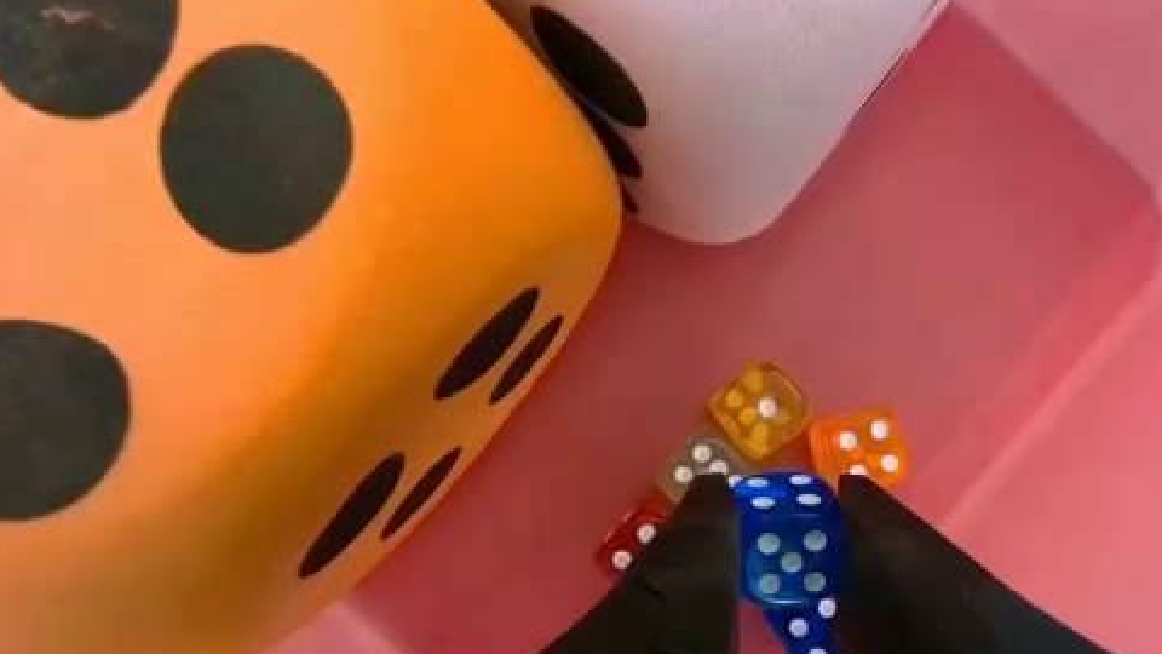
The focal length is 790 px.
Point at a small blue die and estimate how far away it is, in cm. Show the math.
Position in the image: (790, 514)
Edges: (786, 474), (796, 607)
Apparent size = sqrt((796 - 786)**2 + (607 - 474)**2) = 133 px
Real size ~ 1.7 cm
Depth = focal length * real size / apparent size = 790 * 1.7 / 133 = 10.1 cm
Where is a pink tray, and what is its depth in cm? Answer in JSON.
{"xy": [1107, 260], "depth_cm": 15.8}
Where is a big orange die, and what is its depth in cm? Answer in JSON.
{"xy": [267, 202], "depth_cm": 6.8}
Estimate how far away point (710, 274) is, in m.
0.152
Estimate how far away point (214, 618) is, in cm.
8.0
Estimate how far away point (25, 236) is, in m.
0.066
